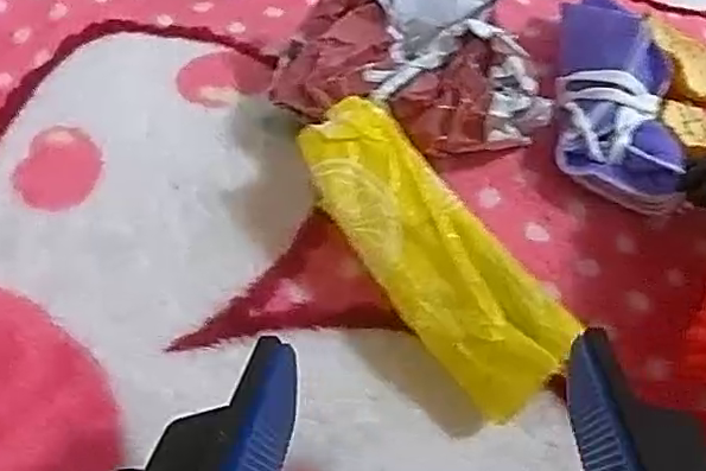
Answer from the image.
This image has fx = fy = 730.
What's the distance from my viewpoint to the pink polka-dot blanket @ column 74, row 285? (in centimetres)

18.3 centimetres

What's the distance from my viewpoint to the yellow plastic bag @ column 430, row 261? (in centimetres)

17.9 centimetres

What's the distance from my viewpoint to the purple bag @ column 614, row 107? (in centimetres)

23.3 centimetres

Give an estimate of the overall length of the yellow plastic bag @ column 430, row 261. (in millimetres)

91 millimetres

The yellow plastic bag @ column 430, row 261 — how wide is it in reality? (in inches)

1.2 inches

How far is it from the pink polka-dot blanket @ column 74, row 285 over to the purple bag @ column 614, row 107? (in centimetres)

17.4 centimetres

